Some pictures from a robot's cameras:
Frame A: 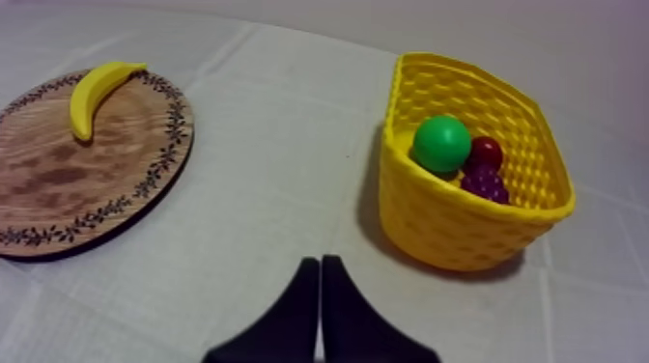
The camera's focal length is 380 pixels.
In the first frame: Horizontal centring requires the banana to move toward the right.
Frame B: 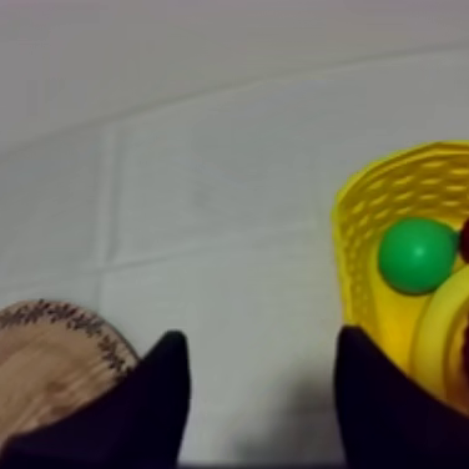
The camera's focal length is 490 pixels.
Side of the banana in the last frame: right.
